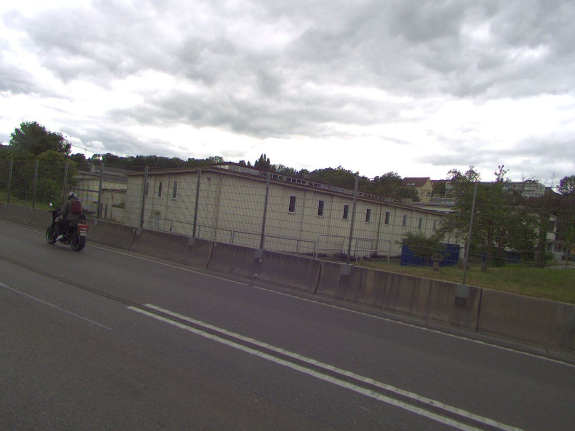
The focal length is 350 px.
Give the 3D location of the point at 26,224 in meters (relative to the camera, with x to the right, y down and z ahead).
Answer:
(-11.75, 0.40, 15.56)

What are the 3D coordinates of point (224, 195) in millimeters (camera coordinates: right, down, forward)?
(-4836, -1438, 27156)

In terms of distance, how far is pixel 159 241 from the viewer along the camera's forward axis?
38.2 ft

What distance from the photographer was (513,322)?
6970mm

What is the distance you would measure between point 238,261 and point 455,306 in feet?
18.3

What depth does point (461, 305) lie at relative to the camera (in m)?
7.40

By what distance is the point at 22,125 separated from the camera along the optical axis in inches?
1244

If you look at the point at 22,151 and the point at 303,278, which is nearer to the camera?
the point at 303,278

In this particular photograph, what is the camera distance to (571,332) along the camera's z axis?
21.6 ft

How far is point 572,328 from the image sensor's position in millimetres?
6595

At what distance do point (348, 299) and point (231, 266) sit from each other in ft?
11.7

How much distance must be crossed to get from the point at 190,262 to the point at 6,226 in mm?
10177

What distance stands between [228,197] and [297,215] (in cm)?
747

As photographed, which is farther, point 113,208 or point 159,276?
point 113,208

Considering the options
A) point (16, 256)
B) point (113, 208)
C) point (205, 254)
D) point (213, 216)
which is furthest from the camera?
point (113, 208)

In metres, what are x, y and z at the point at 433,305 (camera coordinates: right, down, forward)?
(3.12, 1.85, 7.63)

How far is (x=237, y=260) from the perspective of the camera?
33.2ft

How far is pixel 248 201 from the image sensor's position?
28.6 m

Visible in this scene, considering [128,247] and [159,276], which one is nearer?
[159,276]

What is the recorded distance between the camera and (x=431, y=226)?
48131 mm

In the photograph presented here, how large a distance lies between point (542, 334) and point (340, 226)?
97.1 feet

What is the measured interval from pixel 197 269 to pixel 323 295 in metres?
3.89

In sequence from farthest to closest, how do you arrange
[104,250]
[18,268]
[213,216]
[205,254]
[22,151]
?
[22,151]
[213,216]
[104,250]
[205,254]
[18,268]
